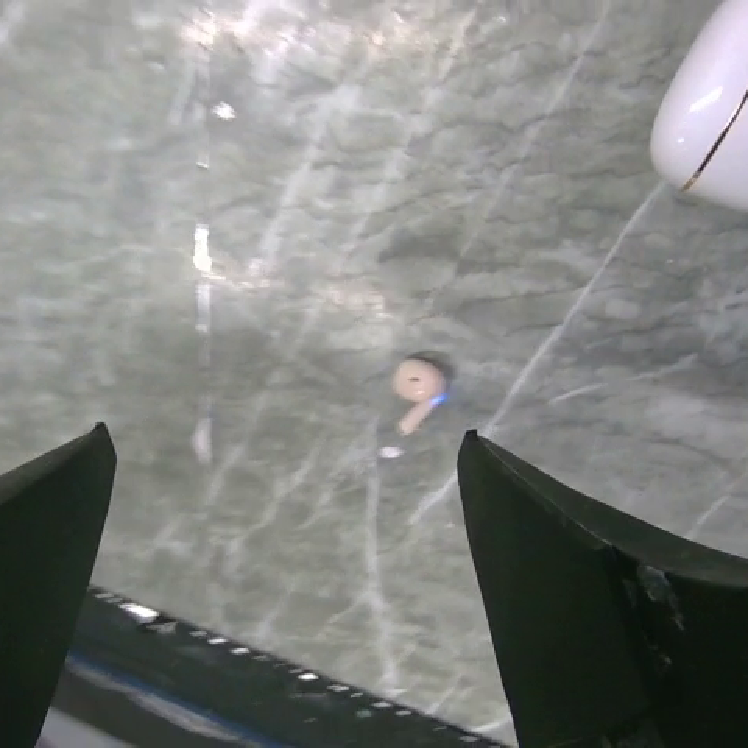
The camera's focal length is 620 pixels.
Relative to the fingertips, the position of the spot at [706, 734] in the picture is lower.
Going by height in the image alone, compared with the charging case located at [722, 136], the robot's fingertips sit lower.
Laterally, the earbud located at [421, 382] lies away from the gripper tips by 4.7 cm right.
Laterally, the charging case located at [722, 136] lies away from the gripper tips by 10.8 cm right.
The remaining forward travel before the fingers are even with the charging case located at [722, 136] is 6.0 cm.
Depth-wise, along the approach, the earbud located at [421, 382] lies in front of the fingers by 5.9 cm.
